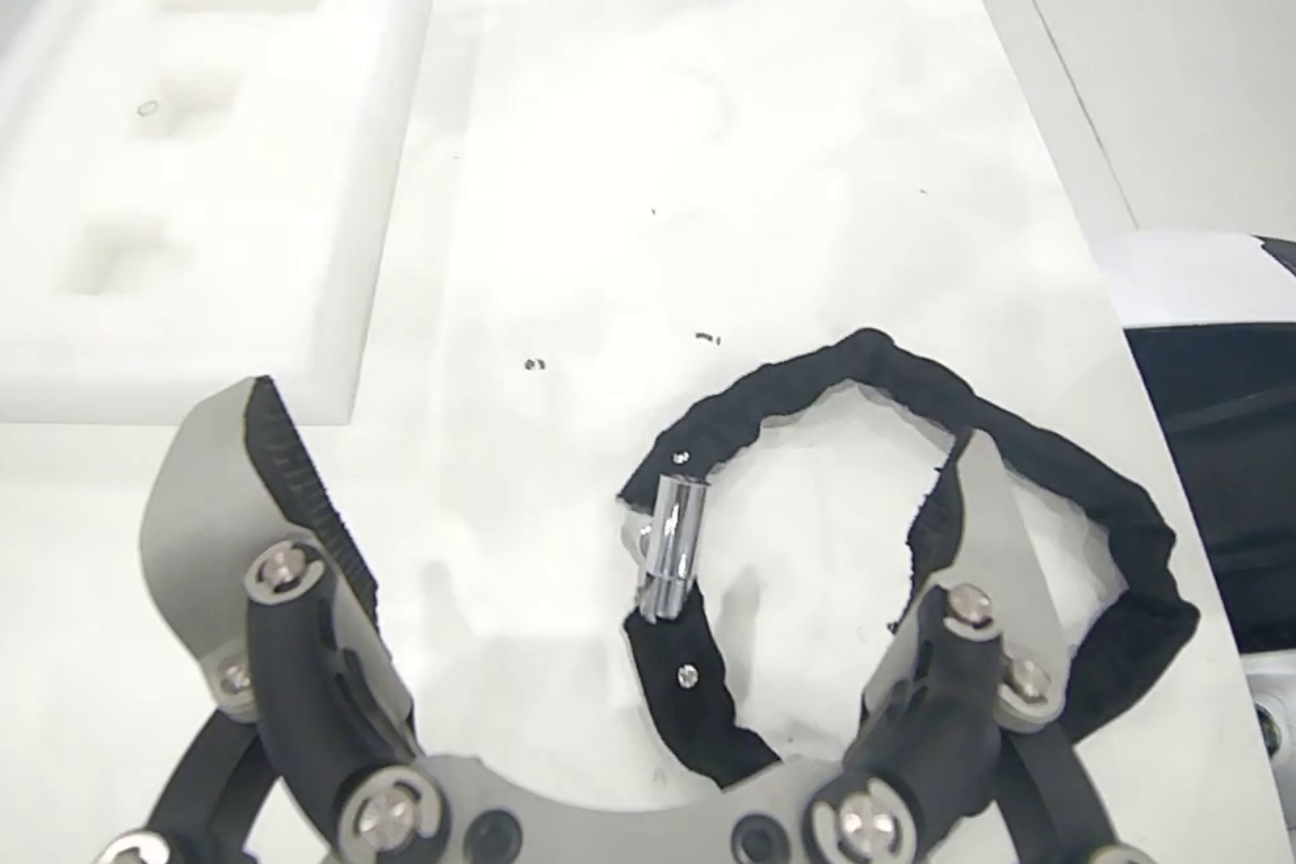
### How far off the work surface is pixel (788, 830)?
18.4 centimeters

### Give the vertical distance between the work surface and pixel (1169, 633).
2.3 centimeters

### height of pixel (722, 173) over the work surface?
0.0 centimeters

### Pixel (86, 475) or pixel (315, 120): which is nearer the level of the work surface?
pixel (86, 475)

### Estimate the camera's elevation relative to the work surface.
25.4 centimeters

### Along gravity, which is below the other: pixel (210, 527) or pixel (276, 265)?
pixel (276, 265)

